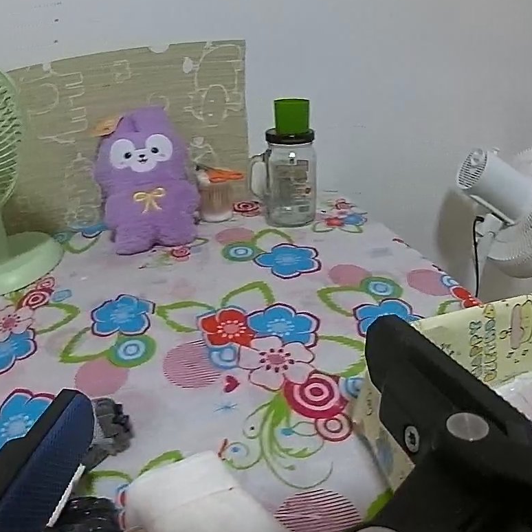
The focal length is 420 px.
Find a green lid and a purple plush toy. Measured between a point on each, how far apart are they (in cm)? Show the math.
Green lid: at (290, 113), depth: about 56.1 cm
Purple plush toy: at (149, 194), depth: about 55.6 cm
Gap across the image: about 22.4 cm
Depth gap = 56.1 - 55.6 = 0.5 cm
Distance = sqrt(gap across the image^2 + depth gap^2) = sqrt(22.4^2 + 0.5^2) = 22.4 cm
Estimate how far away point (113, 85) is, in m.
0.584
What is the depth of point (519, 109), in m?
0.834
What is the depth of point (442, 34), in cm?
69.7
